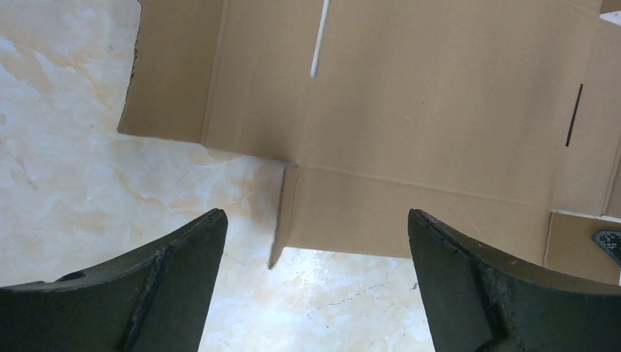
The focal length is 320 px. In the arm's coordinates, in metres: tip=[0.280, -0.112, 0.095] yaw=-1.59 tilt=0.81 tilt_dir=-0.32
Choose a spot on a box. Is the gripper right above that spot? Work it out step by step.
Box: at (439, 124)
Spot straight below the gripper: (281, 190)
Offset right in the picture ≈ 0.130 m
Offset up in the picture ≈ 0.050 m
Picture right, in the arm's axes = (cos(yaw), sin(yaw)) = (cos(-1.59), sin(-1.59)) = (-0.019, -1.000)
Picture up, in the arm's axes = (-sin(yaw), cos(yaw)) = (1.000, -0.019)
Move = offset right * picture right + offset up * picture up = 0.130 * (-0.019, -1.000) + 0.050 * (1.000, -0.019) = (0.048, -0.131) m
Goal = tip + move = (0.280, -0.112) + (0.048, -0.131) = (0.328, -0.243) m
Distance to move = sqrt(0.048^2 + (-0.131)^2) = 0.140 m
Lined up (within 0.02 m)? 0.140 >= 0.02, so no
